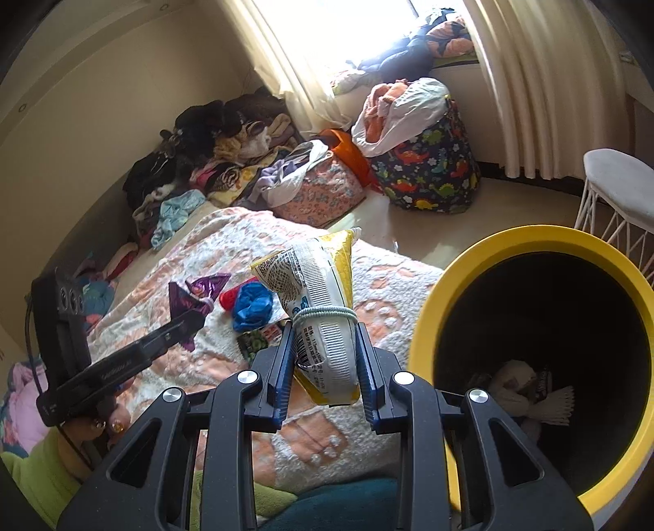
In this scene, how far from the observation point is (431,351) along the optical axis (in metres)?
0.162

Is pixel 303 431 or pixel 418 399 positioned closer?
pixel 418 399

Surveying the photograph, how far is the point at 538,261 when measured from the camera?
18.6cm

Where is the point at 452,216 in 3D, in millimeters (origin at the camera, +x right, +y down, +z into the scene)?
(583, -237, 1037)

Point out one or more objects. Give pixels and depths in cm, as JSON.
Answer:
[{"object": "white-yellow bag", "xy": [319, 311], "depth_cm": 11.0}, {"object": "bin", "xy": [450, 311], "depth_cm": 18.6}]

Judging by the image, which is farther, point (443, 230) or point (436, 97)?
point (443, 230)

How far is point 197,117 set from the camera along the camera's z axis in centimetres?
136.9

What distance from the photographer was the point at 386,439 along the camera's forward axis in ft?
0.600

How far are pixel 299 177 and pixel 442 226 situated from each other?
76.8cm

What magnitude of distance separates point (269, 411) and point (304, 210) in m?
1.381

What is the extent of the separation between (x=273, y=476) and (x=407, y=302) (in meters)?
0.223

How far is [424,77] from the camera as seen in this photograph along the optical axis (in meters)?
0.892

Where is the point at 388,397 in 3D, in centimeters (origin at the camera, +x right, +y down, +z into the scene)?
(2.1, 4.2, 7.3)

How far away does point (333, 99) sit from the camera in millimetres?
1404

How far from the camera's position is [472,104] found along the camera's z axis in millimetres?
844

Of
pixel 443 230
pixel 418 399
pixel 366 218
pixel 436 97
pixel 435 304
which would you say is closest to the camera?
pixel 418 399

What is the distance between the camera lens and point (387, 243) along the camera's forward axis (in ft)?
3.678

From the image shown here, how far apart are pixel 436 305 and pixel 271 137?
1752 mm
